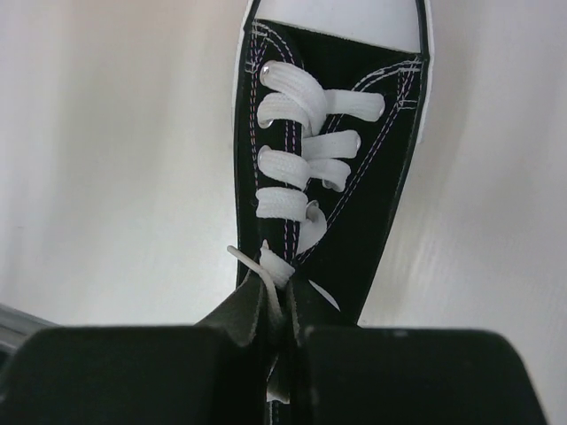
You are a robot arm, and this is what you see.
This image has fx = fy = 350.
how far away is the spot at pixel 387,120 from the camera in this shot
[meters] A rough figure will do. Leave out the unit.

0.14

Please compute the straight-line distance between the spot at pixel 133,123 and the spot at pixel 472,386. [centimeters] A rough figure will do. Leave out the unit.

33

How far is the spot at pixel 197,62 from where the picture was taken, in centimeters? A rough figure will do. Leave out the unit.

29

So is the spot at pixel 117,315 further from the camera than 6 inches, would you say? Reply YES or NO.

YES.

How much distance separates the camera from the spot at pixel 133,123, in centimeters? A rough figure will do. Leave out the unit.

31

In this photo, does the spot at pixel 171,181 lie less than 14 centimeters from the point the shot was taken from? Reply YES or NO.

NO.

